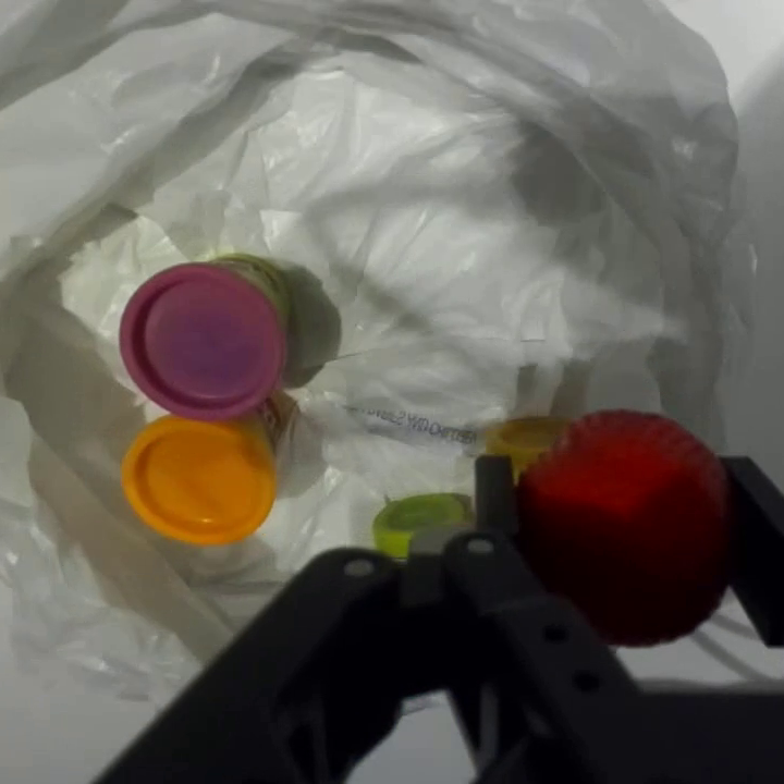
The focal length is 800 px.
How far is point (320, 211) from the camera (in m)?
0.284
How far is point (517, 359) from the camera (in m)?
0.311
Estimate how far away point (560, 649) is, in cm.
9.3
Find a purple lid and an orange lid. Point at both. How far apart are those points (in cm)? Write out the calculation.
Purple lid: at (199, 325), depth ≈ 25.3 cm
Orange lid: at (199, 464), depth ≈ 27.2 cm
Difference in the image plane ≈ 4.6 cm
Depth difference = 27.2 − 25.3 = 1.9 cm
Straight-line distance = √(difference in the image plane² + depth difference²) = √(4.6² + 1.9²) = 5.0 cm
